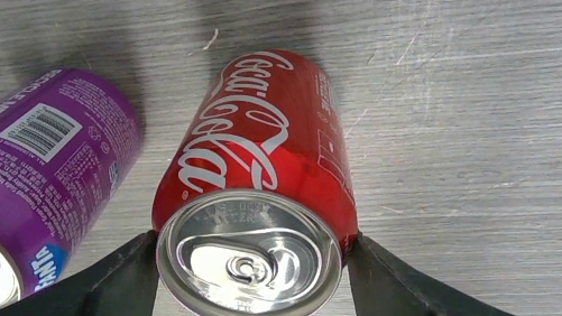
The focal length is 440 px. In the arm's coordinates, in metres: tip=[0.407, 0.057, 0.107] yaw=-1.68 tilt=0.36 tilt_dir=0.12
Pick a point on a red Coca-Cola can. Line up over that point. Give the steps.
Red Coca-Cola can: pixel (255, 212)
Spot straight below the gripper: (253, 242)
Gap right in the image ≈ 0.002 m
Gap up in the image ≈ 0.024 m
Image right, in the arm's axes = (cos(yaw), sin(yaw)) = (cos(-1.68), sin(-1.68)) = (-0.109, -0.994)
Image up, in the arm's axes = (-sin(yaw), cos(yaw)) = (0.994, -0.109)
Move = gap right × image right + gap up × image up = 0.002 × (-0.109, -0.994) + 0.024 × (0.994, -0.109) = (0.024, -0.005) m
Target = tip + move = (0.407, 0.057) + (0.024, -0.005) = (0.431, 0.052) m
Distance to move = √(0.024² + (-0.005)²) = 0.025 m
Lined up to begin with (within 0.02 m)? 0.025 ≥ 0.02, so no
